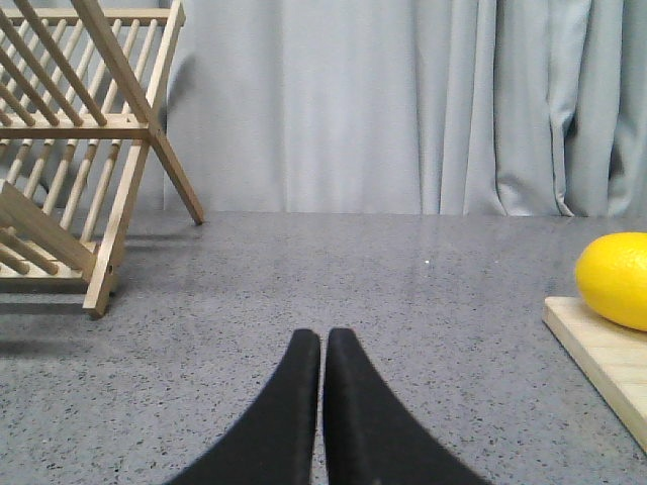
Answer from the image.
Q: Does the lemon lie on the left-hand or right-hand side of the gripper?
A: right
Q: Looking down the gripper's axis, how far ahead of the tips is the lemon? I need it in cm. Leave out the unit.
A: 19.8
